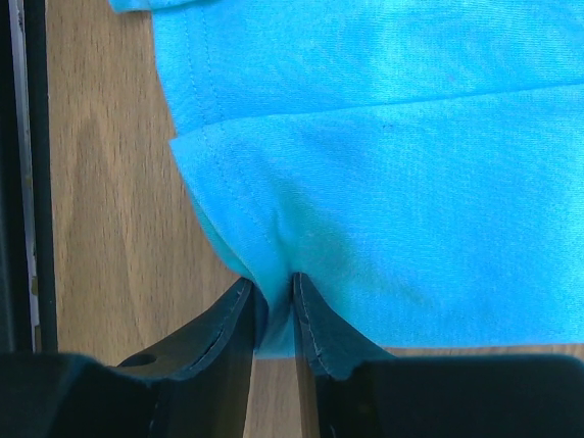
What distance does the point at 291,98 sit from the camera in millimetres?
133

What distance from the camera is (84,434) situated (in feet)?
0.104

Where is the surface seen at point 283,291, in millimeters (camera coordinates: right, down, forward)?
(-3, 27, 147)

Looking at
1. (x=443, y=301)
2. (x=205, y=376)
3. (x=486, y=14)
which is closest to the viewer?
(x=205, y=376)

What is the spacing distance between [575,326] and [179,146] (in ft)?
0.510

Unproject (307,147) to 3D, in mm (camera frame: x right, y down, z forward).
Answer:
(5, -24, 135)

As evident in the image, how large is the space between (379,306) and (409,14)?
0.320 feet

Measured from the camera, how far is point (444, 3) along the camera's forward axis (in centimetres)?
12.3

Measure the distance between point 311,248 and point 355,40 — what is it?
6.9 cm

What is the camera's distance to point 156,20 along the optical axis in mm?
130

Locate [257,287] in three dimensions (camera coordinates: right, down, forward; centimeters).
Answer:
(-1.2, 2.3, 13.7)

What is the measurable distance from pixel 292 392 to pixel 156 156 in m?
0.107

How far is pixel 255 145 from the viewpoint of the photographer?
135mm

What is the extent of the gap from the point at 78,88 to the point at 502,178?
147 mm

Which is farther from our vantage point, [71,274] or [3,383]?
[71,274]

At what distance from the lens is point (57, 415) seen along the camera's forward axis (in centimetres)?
3.0

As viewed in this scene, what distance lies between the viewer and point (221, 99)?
5.30 inches

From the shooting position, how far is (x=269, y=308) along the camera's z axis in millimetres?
147

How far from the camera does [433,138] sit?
0.434 ft

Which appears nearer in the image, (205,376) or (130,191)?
(205,376)

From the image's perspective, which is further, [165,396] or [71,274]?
[71,274]

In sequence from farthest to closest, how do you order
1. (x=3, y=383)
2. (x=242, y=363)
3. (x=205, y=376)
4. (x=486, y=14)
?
(x=486, y=14) → (x=242, y=363) → (x=205, y=376) → (x=3, y=383)

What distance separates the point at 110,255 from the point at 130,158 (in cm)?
3.9
